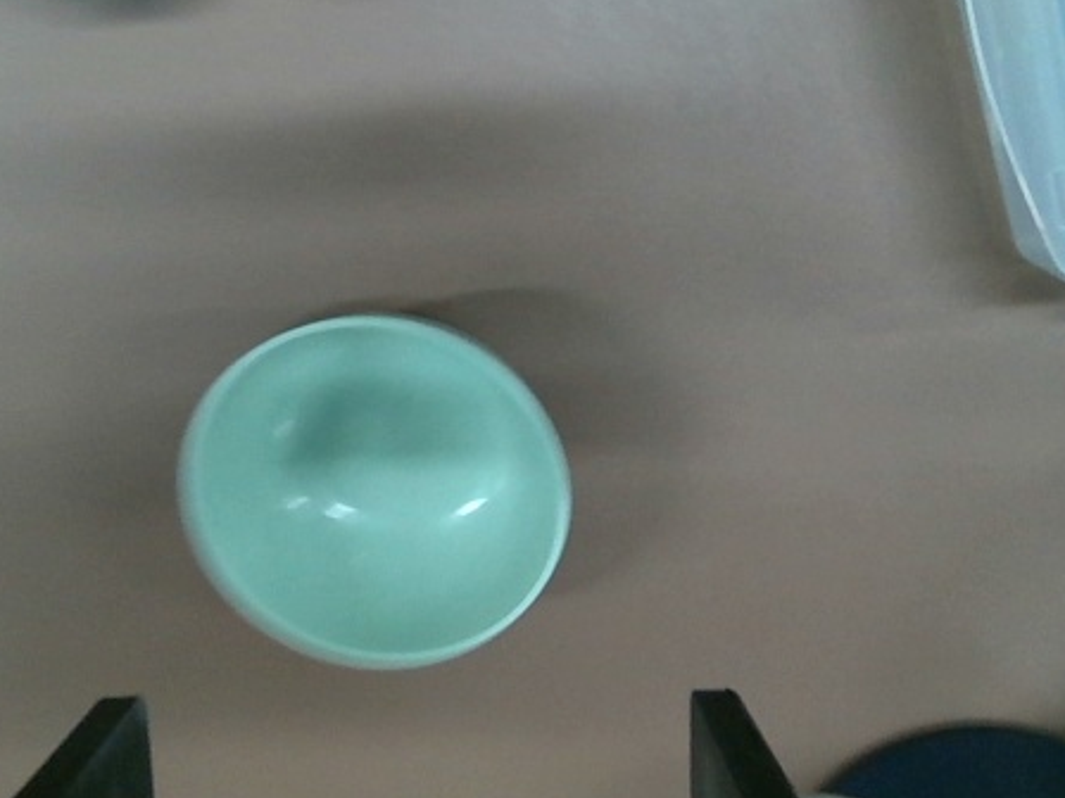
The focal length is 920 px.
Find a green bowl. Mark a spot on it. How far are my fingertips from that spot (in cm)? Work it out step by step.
Where the fingertips would meet: pixel (423, 704), depth ≈ 16.4 cm
Green bowl: pixel (374, 478), depth ≈ 37.1 cm
Ahead = object depth - fingertip depth = 37.1 - 16.4 = 20.7 cm
Right of the fingertips ≈ -3.3 cm
Down from the fingertips ≈ -1.6 cm
Distance = √(ahead² + right² + down²) = √(20.7² + (-3.3)² + (-1.6)²) = 21.0 cm
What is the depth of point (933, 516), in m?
0.364
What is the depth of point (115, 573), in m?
0.398
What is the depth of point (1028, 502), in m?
0.359
